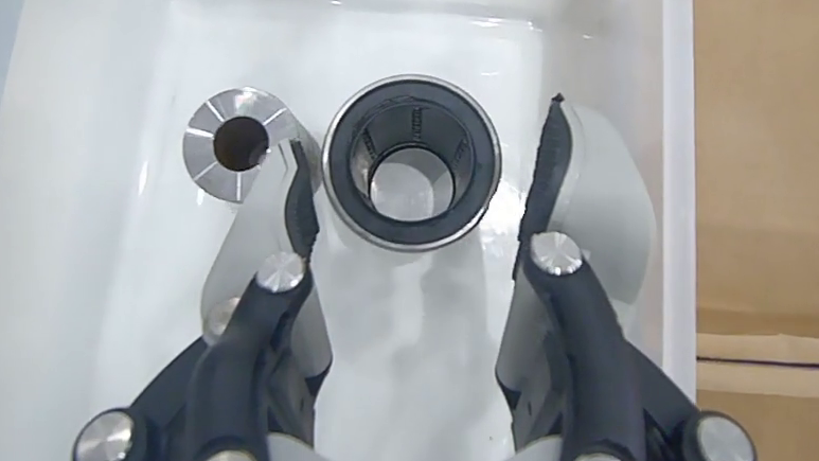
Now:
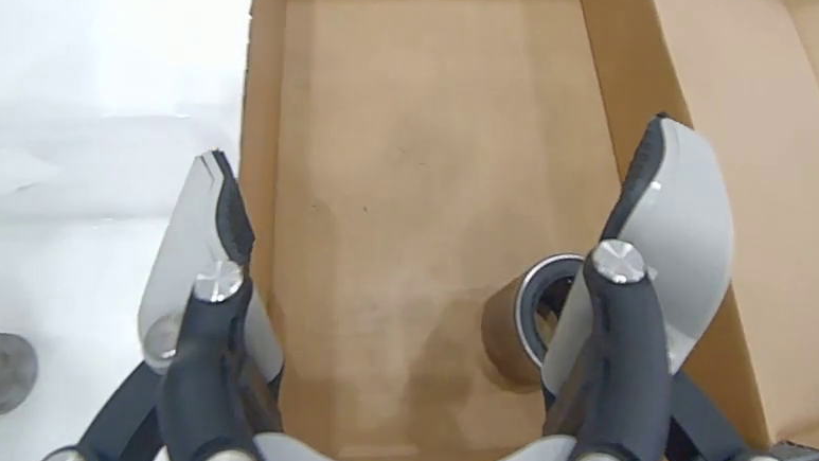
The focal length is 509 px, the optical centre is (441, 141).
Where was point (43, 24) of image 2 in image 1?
out of view
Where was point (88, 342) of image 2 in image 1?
hidden
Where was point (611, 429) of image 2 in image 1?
on the gripper
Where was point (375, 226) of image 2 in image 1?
[702, 52]
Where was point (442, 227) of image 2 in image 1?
[777, 63]
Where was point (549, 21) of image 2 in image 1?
out of view
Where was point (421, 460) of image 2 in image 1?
[755, 317]
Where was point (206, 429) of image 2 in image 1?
on the gripper
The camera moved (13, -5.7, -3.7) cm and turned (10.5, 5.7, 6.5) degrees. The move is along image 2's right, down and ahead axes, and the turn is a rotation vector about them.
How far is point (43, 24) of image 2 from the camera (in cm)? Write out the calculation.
Same point in image 1: out of view, so can't triangulate
Estimated depth ~ 31.3 cm
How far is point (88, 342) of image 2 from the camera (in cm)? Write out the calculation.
Same point in image 1: hidden, so can't triangulate
Estimated depth ~ 24.7 cm
